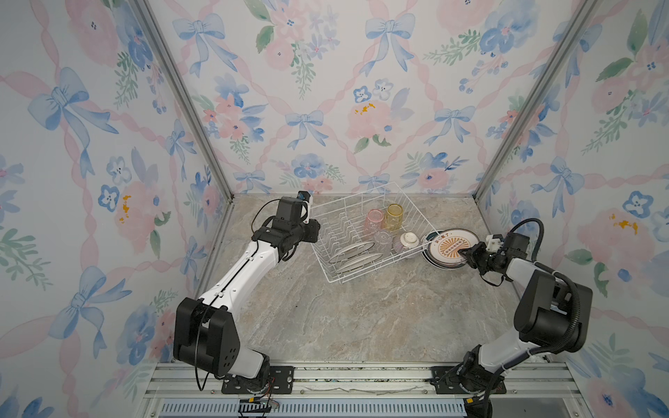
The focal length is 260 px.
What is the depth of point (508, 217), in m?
1.054
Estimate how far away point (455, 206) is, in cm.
119.0
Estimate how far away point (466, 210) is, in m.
1.177
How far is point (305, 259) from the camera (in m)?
1.014
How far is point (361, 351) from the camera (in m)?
0.809
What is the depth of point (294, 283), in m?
0.951
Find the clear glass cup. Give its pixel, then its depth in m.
(380, 243), 0.932 m
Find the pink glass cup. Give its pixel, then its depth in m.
(375, 221), 0.988 m
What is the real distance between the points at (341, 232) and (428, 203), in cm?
44.1
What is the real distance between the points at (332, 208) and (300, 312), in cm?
49.1
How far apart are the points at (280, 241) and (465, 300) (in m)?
0.700
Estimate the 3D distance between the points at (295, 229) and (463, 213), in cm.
82.7
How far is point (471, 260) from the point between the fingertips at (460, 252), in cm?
9.4
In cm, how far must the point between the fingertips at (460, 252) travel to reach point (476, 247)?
10.2
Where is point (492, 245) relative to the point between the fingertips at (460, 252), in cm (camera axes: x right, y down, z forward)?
7.7, -3.1, -7.3
